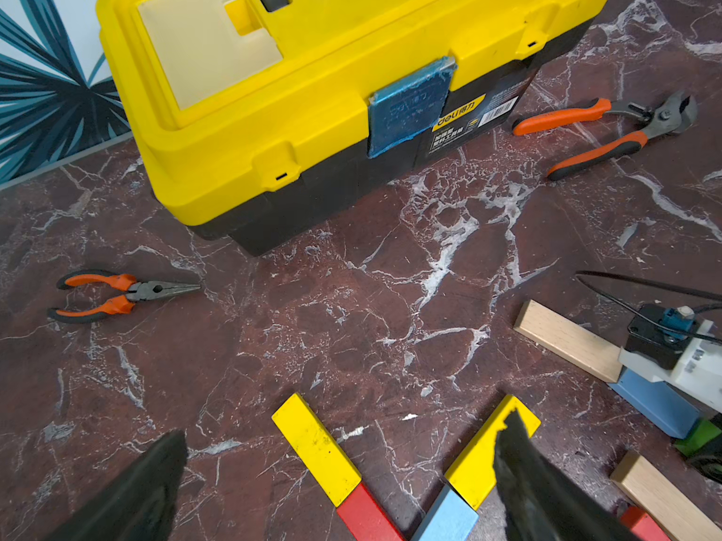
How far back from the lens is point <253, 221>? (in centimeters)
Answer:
25.8
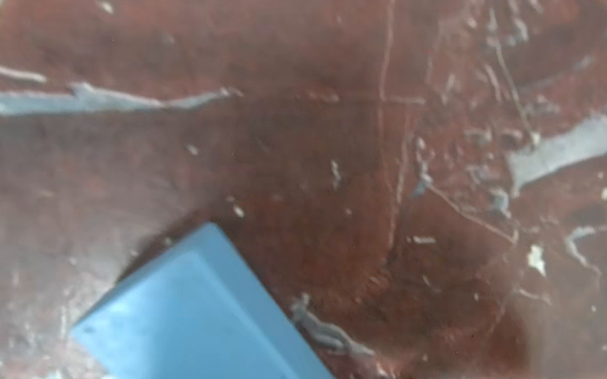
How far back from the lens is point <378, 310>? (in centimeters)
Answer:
9.2
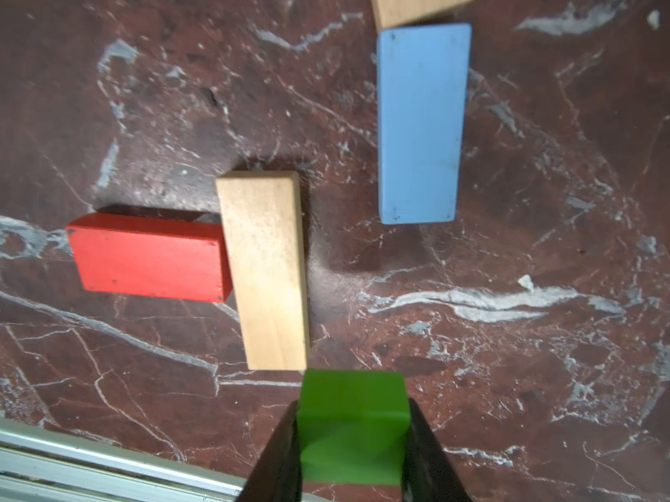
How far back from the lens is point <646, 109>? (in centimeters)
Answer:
10.6
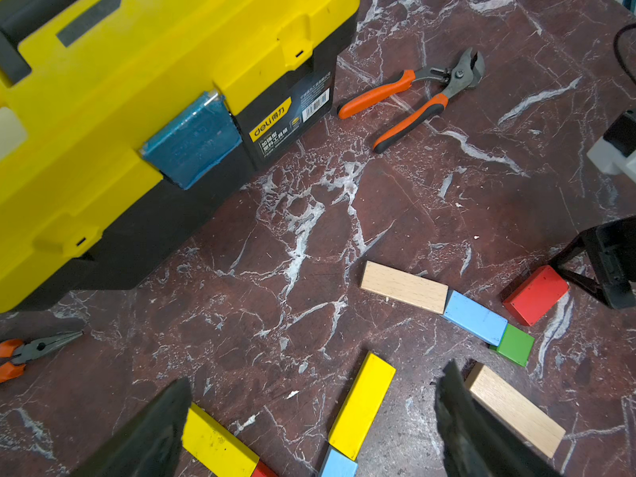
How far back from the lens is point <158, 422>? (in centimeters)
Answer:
7.4
